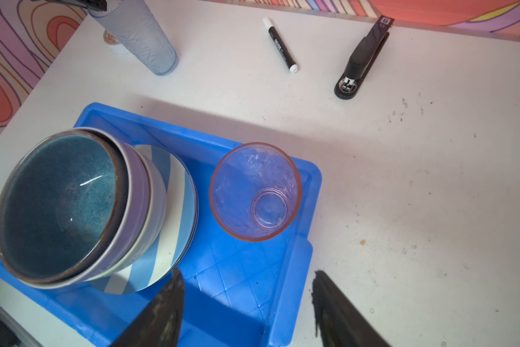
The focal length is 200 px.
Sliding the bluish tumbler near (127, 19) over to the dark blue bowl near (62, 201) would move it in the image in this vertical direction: down.
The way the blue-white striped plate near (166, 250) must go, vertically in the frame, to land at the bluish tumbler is up.
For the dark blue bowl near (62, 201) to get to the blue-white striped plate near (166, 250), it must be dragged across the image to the right.
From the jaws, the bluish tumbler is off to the left as seen in the photo.
